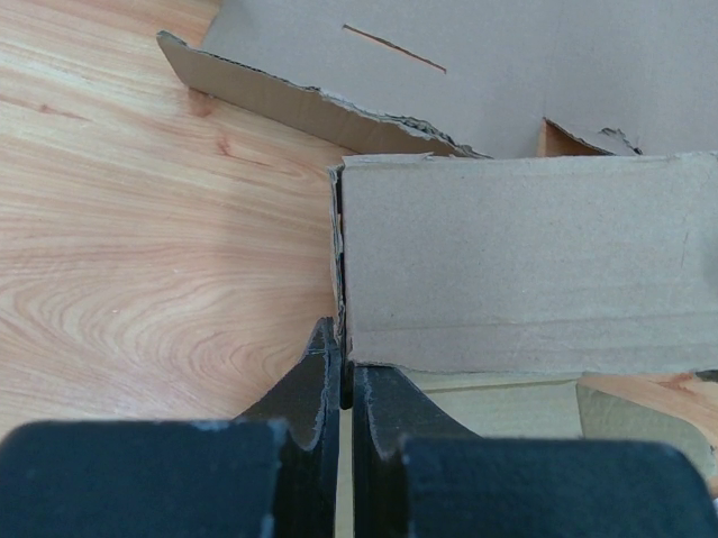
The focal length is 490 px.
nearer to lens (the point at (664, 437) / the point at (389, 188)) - The point at (389, 188).
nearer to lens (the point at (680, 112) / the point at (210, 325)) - The point at (210, 325).
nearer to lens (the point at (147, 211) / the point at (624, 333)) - The point at (624, 333).
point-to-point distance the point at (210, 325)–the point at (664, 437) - 23 cm.
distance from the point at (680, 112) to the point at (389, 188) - 27 cm.
